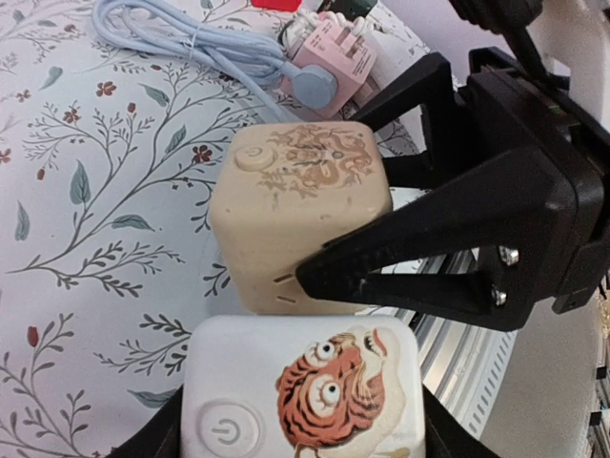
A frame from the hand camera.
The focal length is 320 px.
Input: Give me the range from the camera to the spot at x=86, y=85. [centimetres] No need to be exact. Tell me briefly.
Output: Its depth is about 20 centimetres.
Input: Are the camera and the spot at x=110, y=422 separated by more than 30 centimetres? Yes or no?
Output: No.
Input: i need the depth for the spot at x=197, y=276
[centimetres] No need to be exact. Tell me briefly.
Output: The spot at x=197, y=276 sits about 19 centimetres away.
